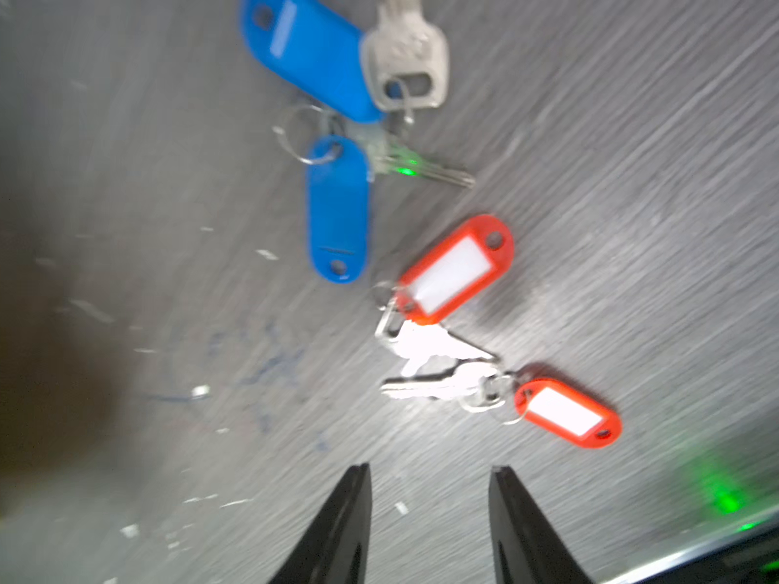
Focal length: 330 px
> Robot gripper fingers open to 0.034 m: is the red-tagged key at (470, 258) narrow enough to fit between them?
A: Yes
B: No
A
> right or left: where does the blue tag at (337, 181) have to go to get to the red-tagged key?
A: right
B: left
A
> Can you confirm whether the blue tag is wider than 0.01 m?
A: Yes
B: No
A
